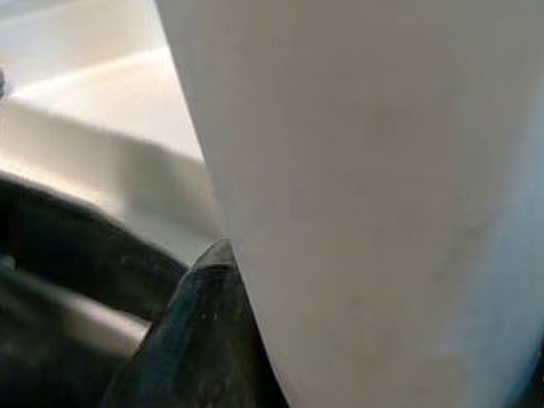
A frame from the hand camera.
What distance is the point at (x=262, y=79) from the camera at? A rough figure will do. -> 2 inches.
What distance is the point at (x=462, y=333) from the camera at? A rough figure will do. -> 2 inches.
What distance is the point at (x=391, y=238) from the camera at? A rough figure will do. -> 2 inches.
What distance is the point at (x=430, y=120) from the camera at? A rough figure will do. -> 2 inches.
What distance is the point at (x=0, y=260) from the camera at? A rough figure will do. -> 6 inches.
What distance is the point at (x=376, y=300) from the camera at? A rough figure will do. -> 2 inches.
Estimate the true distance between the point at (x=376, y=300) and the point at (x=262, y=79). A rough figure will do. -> 1 inch.
